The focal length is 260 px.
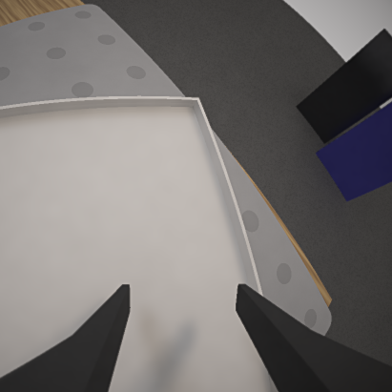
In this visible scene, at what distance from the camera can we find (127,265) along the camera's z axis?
0.134 metres

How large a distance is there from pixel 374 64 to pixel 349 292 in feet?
4.830

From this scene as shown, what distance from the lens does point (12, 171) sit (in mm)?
121

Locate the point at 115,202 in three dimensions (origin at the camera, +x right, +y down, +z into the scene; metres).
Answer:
(-0.046, 0.004, 0.143)

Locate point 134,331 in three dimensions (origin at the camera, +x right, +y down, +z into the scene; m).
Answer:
(-0.031, 0.072, 0.122)

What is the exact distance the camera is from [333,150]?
63.84 inches

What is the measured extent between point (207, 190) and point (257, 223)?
0.154 feet

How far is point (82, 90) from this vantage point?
16.3cm

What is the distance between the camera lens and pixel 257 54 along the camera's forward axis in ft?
6.386

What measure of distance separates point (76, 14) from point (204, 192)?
21.3 cm

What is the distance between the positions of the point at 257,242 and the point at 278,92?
6.299 ft

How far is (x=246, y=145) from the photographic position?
1.430 m

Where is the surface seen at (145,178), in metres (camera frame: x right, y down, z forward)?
(-0.031, -0.011, 0.157)

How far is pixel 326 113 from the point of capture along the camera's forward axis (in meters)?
1.705

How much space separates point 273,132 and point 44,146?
5.290 feet

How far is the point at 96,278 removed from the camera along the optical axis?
0.407 feet

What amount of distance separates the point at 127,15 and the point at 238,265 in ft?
6.257

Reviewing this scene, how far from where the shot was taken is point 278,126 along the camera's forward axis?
1647 mm
